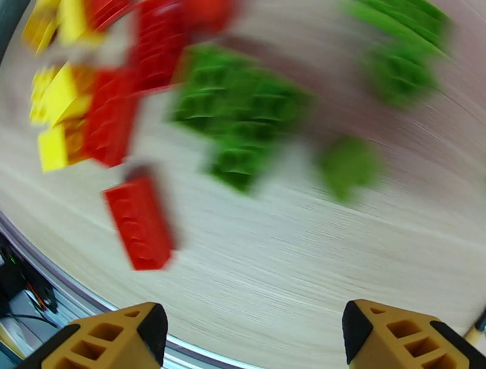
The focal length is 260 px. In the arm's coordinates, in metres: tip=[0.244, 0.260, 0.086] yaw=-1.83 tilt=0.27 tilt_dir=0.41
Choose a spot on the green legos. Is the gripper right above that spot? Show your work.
Green legos: at (237, 115)
Where the gripper would land: (274, 233)
Gap right in the picture: about -0.019 m
Gap up in the picture: about 0.074 m
Picture right, in the arm's axes = (cos(yaw), sin(yaw)) = (cos(-1.83), sin(-1.83)) = (-0.256, -0.967)
Picture up, in the arm's axes = (-sin(yaw), cos(yaw)) = (0.967, -0.256)
Move = gap right * picture right + gap up * picture up = -0.019 * (-0.256, -0.967) + 0.074 * (0.967, -0.256) = (0.076, -0.001) m
New position = tip + move = (0.244, 0.260) + (0.076, -0.001) = (0.320, 0.259) m
Distance to move = sqrt(0.076^2 + (-0.001)^2) = 0.076 m
Lined up (within 0.02 m)? 0.076 >= 0.02, so no
